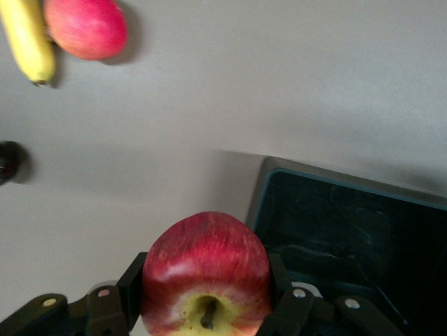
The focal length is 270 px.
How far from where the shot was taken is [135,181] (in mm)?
391

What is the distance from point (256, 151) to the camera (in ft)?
1.23

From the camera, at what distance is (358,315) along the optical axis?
9.6 centimetres

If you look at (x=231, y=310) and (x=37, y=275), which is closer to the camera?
(x=231, y=310)

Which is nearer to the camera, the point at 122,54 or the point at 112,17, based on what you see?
the point at 112,17

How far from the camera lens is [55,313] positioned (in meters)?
0.10

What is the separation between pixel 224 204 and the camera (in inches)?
15.60

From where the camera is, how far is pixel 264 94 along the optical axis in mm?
354

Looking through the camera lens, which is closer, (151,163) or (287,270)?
(151,163)

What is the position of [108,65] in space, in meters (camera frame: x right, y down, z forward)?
(-0.152, -0.137, 0.350)

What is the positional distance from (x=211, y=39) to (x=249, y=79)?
0.07 m

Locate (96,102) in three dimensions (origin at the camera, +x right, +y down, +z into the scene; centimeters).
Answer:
(-17.4, -9.2, 36.3)

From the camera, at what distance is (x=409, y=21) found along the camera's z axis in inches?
12.82

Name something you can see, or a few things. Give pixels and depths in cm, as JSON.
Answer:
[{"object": "apple", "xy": [206, 270], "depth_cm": 12.0}]

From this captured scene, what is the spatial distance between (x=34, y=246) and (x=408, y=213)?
0.57 metres

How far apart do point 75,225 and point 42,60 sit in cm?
23.4

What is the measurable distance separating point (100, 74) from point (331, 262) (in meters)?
0.43

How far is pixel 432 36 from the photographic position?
329mm
